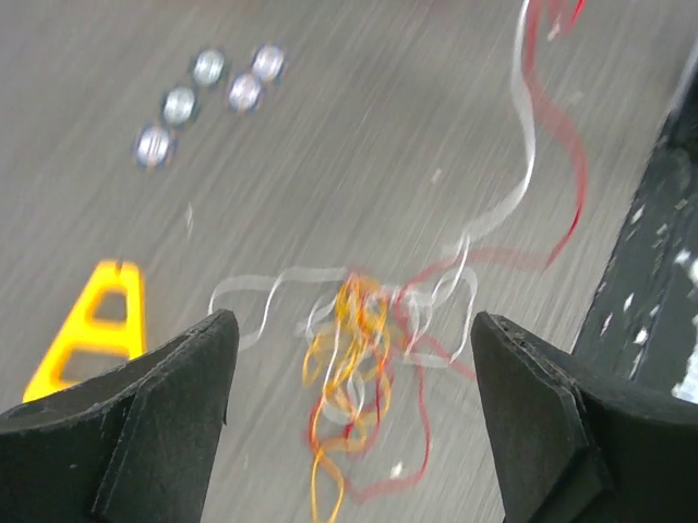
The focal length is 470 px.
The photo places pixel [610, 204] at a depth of 0.471m.
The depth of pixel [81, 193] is 0.449m.
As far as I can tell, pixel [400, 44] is 0.506m from the camera.
